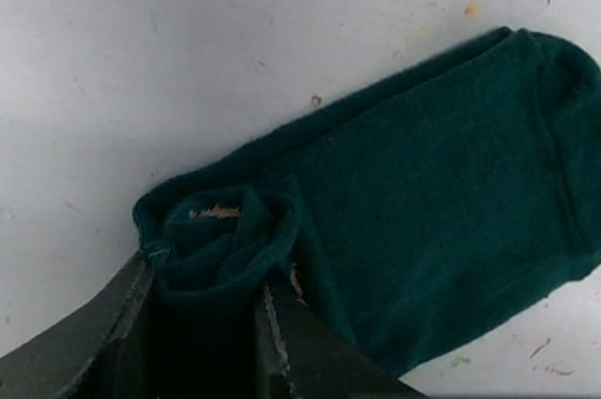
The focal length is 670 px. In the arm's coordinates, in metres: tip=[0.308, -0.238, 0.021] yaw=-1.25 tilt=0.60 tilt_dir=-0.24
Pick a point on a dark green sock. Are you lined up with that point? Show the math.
Dark green sock: pixel (451, 191)
Spot straight below the gripper: (209, 265)
Error right in the picture ≈ 0.066 m
Error up in the picture ≈ 0.008 m
Picture right, in the arm's axes = (cos(yaw), sin(yaw)) = (cos(-1.25), sin(-1.25)) = (0.315, -0.949)
Picture up, in the arm's axes = (-sin(yaw), cos(yaw)) = (0.949, 0.315)
Move = error right × picture right + error up × picture up = 0.066 × (0.315, -0.949) + 0.008 × (0.949, 0.315) = (0.028, -0.060) m
Target = tip + move = (0.308, -0.238) + (0.028, -0.060) = (0.336, -0.298) m
Length of the move = √(0.028² + (-0.060)²) = 0.066 m
Lined up (within 0.02 m)? 0.066 ≥ 0.02, so no
